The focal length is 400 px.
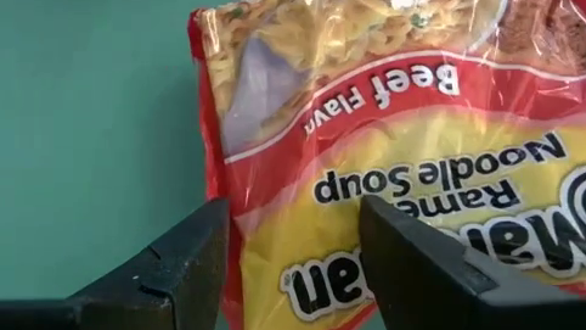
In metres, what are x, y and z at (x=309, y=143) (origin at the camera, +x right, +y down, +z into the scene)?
(0.004, -0.006, 0.107)

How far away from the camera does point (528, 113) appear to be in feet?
0.376

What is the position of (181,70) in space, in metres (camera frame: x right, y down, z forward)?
(-0.041, -0.034, 0.141)

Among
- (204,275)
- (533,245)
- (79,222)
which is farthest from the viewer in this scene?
(79,222)

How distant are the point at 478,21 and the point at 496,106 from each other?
0.090ft

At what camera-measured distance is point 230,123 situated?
0.362 ft

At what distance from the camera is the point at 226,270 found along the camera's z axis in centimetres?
9.7

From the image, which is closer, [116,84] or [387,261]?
[387,261]

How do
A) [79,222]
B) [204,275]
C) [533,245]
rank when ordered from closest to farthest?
[204,275]
[533,245]
[79,222]

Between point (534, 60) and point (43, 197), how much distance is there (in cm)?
15.7

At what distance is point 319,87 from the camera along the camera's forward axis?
0.362 feet

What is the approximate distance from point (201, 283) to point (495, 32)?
0.110 metres

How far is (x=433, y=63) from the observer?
0.375 feet

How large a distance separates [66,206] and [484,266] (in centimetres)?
11.8

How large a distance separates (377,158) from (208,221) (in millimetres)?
48

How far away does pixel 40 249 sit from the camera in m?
0.119

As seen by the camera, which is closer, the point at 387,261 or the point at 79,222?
the point at 387,261

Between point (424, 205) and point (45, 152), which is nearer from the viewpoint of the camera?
point (424, 205)

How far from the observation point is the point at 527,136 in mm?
113

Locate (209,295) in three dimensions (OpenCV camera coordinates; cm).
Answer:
(-1.7, 2.6, 7.9)

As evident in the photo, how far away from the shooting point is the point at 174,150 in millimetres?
133

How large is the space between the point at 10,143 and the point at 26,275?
1.73 inches

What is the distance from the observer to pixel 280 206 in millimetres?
103
